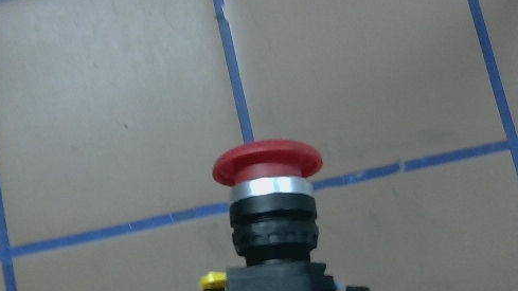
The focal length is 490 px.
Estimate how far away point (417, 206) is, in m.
0.45
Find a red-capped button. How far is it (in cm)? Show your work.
Pixel: (266, 158)
Edge pixels: (214, 166), (319, 154)
Span in pixels = √((319 - 214)² + (166 - 154)²) = 106 px
Actual span ≈ 3.7 cm
Depth = focal length × actual span / span in pixels = 490 × 3.7 / 106 = 17.1 cm
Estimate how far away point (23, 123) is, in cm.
46.2
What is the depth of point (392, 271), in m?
0.44
